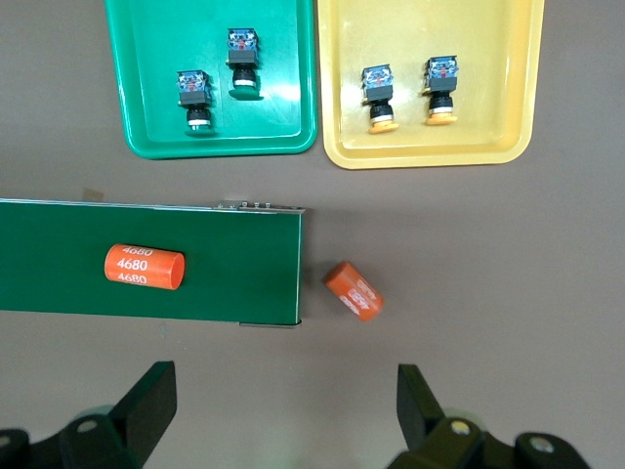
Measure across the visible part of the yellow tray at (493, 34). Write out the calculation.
Physical span ≈ 26.5 cm
Opposite edges: (321, 84), (535, 84)
Apparent span = 535 - 321 = 214 px
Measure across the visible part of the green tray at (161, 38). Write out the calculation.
Physical span ≈ 25.1 cm
Opposite edges: (117, 80), (314, 72)
Apparent span = sqrt((314 - 117)^2 + (80 - 72)^2) = 197 px
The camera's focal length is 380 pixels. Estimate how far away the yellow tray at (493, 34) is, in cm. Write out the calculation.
Depth = focal length * physical span / apparent span = 380 * 26.5 / 214 = 47.1 cm
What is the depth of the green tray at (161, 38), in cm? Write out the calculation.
Depth = focal length * physical span / apparent span = 380 * 25.1 / 197 = 48.4 cm
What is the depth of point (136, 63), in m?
0.489
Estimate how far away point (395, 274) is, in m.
0.553
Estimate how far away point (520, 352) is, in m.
0.578
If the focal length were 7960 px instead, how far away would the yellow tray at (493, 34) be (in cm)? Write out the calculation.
Depth = focal length * physical span / apparent span = 7960 * 26.5 / 214 = 985.7 cm
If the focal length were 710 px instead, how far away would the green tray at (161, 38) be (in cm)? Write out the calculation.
Depth = focal length * physical span / apparent span = 710 * 25.1 / 197 = 90.5 cm
